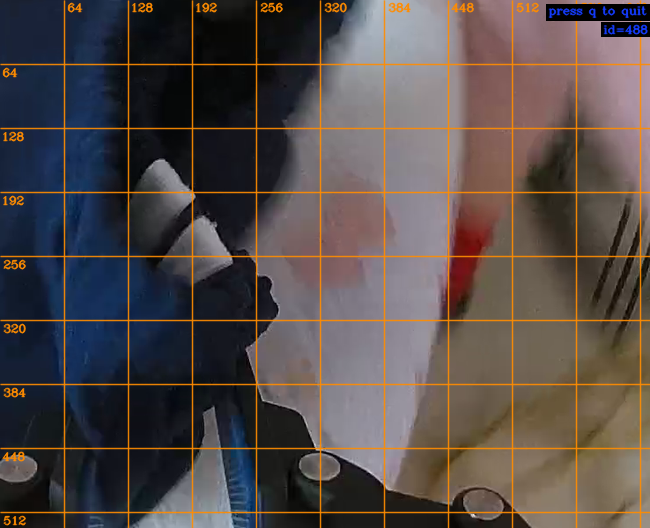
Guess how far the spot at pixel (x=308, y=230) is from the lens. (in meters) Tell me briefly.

Roughly 0.221 m.

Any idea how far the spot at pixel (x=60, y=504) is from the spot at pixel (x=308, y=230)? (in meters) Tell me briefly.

Roughly 0.163 m in a straight line.

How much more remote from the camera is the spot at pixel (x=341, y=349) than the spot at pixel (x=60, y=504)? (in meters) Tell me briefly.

About 0.134 m further away.

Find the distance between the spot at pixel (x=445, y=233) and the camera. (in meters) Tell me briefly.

Depth: 0.237 m.

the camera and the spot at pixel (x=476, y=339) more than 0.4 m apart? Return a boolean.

true

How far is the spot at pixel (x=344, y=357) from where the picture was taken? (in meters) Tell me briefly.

That's 0.202 m.

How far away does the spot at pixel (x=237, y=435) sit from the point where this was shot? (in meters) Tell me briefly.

Depth: 0.094 m.

